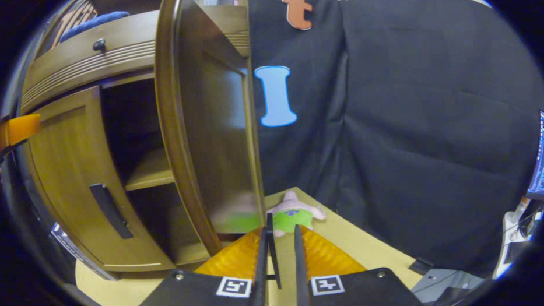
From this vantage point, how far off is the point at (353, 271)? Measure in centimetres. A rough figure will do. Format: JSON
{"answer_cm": 7}
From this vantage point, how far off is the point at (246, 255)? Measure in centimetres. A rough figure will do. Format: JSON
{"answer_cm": 9}
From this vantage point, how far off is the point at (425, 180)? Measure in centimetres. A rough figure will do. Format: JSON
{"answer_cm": 49}
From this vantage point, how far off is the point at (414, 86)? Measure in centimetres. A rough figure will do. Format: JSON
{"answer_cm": 46}
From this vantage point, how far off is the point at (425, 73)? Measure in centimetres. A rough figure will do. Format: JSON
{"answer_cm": 41}
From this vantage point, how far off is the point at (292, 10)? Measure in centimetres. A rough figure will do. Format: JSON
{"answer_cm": 51}
